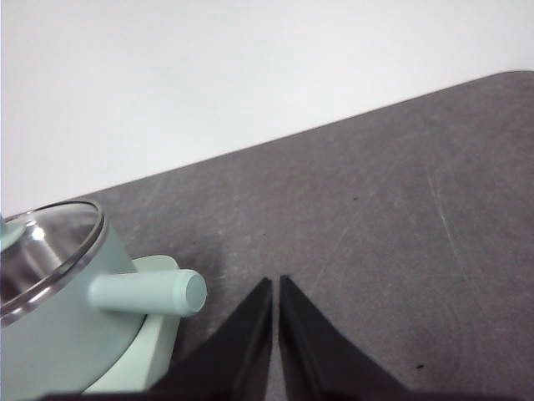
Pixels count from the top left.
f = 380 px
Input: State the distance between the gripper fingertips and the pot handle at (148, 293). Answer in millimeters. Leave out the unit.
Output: 162
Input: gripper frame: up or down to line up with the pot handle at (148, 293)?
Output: down
